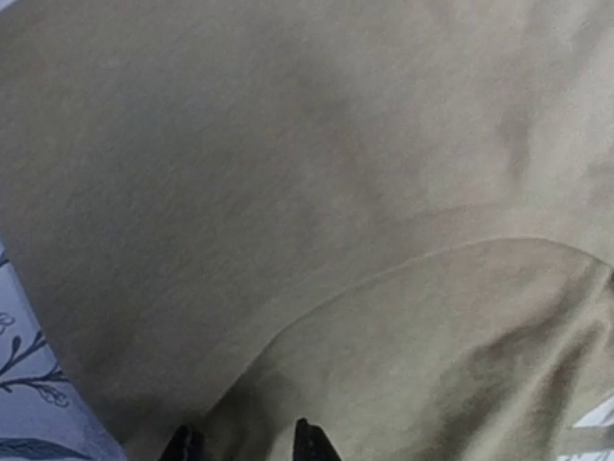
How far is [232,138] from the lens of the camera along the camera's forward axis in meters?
0.089

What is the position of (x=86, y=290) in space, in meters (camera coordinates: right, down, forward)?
(-0.044, 0.013, 0.089)

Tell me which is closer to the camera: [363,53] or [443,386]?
[363,53]

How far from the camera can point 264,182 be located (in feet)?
0.302

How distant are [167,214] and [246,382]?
1.60 inches

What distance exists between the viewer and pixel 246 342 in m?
0.098

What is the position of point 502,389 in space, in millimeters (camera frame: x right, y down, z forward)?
(52, 42, 113)

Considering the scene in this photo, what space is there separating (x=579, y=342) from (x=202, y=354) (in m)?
0.102

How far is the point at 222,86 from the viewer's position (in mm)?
87

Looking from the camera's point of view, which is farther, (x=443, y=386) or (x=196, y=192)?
(x=443, y=386)

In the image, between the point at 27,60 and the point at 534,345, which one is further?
the point at 534,345

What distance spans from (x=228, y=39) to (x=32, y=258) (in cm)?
5.9

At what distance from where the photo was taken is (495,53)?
0.097 m

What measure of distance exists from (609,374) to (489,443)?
0.050m

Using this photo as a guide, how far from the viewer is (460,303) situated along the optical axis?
4.20 inches

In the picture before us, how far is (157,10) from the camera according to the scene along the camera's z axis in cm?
8.0

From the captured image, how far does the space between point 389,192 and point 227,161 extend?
0.034 m

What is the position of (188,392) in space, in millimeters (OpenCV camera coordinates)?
(-25, 36, 97)

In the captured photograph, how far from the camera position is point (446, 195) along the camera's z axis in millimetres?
100

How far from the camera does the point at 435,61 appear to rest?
9.5cm
